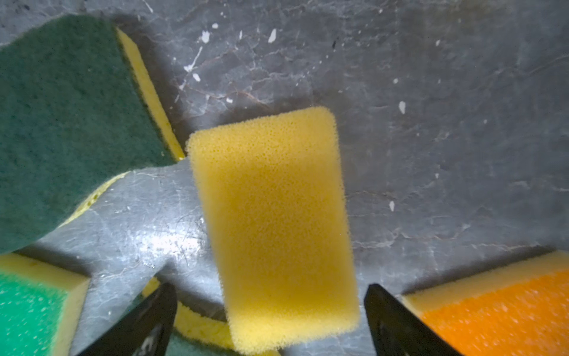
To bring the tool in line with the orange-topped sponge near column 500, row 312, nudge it right.
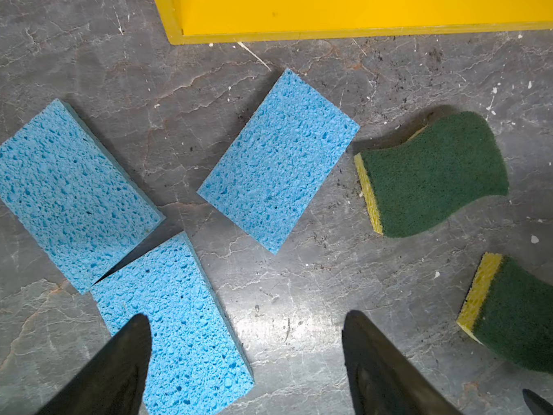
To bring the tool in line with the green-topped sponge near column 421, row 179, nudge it right.
